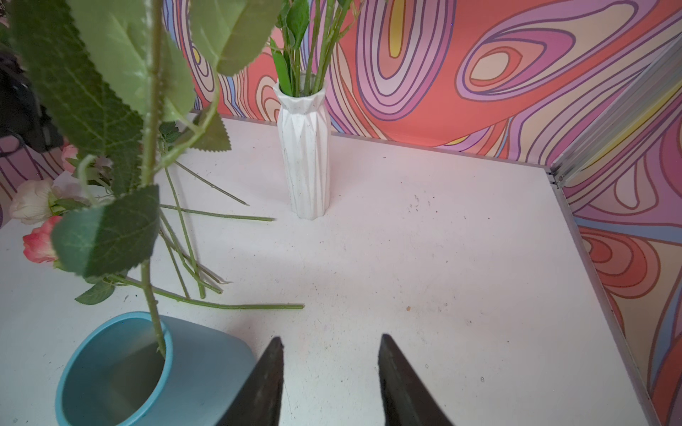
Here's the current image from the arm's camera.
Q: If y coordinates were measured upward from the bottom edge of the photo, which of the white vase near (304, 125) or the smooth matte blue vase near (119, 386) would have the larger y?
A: the white vase
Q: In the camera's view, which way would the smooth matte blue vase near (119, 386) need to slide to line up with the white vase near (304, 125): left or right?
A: right
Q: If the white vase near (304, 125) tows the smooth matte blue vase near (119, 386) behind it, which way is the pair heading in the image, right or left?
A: right
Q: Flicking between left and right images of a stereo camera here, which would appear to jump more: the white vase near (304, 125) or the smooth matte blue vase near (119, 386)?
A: the smooth matte blue vase
